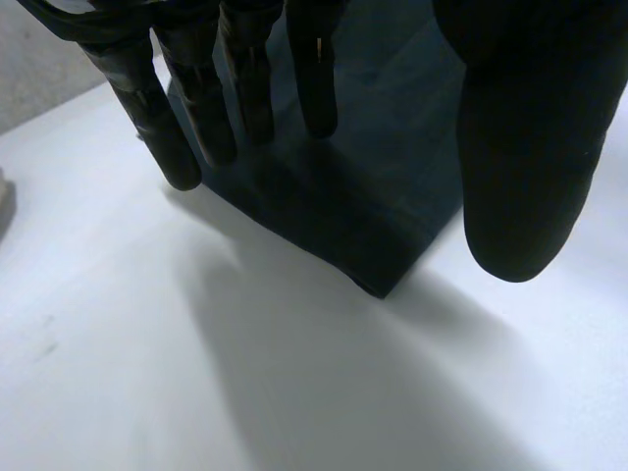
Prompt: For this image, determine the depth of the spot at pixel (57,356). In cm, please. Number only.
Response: 19.1

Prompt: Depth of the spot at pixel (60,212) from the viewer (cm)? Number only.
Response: 30.5

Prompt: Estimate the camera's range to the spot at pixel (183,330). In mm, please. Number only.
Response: 182

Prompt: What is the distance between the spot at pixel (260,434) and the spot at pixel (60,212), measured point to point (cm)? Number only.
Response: 26.2

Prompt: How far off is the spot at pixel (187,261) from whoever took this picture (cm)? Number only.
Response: 21.4

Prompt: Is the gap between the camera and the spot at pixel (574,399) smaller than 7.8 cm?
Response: No

